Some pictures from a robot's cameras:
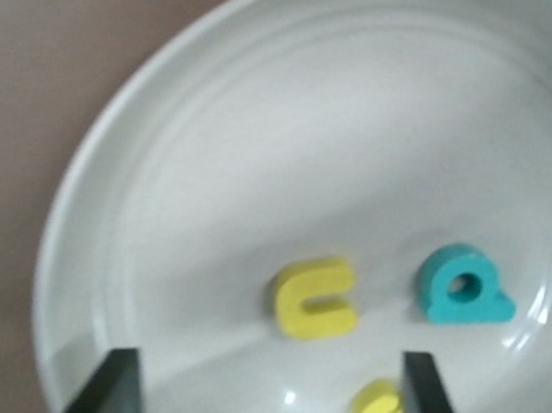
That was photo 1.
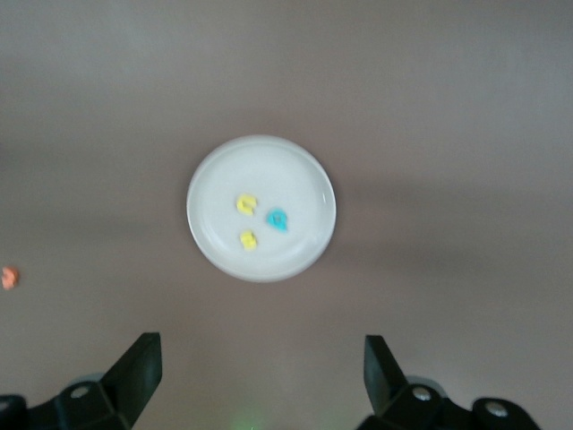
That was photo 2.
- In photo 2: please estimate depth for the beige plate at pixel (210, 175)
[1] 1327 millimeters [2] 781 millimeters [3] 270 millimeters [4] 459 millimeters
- 4
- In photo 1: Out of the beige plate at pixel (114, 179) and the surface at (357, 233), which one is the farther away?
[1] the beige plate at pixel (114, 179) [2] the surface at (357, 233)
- 2
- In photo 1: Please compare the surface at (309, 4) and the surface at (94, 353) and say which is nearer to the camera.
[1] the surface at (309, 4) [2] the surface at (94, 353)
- 1
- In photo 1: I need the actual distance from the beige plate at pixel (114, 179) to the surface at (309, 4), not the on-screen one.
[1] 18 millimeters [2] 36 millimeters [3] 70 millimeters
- 3
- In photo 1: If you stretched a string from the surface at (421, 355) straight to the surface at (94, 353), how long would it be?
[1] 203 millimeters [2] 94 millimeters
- 2
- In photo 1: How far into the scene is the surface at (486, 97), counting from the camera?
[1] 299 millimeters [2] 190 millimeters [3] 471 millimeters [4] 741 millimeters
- 2
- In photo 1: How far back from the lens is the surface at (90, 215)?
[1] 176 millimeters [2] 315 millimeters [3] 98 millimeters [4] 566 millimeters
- 1
